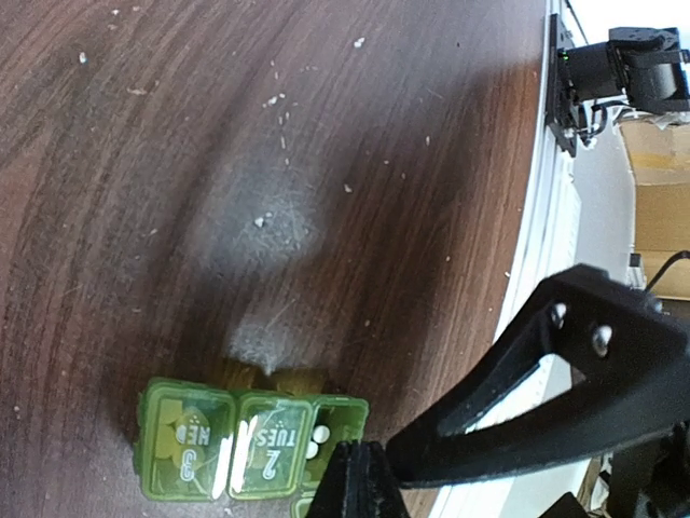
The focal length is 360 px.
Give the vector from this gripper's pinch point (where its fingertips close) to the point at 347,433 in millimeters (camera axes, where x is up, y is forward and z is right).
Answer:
(-19, 57, -4)

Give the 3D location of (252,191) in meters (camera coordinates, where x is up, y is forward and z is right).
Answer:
(0.029, 0.129, -0.038)

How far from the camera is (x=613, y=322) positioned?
0.241 feet

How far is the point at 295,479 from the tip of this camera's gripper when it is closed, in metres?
0.041

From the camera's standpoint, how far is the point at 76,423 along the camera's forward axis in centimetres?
9.0

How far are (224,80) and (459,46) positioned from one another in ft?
0.555

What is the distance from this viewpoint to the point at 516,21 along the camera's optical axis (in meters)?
0.267

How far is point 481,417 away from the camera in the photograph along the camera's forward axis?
9.3 cm

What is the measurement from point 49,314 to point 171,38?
10.4cm

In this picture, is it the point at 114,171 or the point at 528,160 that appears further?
the point at 528,160

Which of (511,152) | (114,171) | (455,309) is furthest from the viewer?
(511,152)

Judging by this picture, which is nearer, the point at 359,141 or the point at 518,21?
the point at 359,141

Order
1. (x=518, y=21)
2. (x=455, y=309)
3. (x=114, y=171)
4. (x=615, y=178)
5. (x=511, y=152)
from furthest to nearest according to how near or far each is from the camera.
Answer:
(x=615, y=178), (x=518, y=21), (x=511, y=152), (x=455, y=309), (x=114, y=171)

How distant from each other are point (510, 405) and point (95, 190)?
0.304 metres

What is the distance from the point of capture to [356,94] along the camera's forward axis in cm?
15.6

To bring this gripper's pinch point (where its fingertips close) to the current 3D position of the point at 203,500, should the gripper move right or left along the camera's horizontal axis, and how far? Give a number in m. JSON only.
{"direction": "left", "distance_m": 0.050}

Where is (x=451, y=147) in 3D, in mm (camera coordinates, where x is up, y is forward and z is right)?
(72, 201, 57)

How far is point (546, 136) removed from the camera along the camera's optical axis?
0.965ft

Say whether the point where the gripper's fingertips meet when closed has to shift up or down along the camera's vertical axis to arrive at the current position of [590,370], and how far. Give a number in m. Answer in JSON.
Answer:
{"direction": "up", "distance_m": 0.026}

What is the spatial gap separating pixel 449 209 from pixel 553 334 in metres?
0.116

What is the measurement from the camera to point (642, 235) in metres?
0.628

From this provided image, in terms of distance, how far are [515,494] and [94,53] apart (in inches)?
17.90

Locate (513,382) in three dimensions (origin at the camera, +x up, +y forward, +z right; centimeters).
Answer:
(-3.3, 9.7, 4.7)

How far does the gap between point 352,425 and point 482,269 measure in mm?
133

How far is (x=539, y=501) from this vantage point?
363mm

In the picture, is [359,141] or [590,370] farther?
[359,141]

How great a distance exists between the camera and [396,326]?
17.9cm
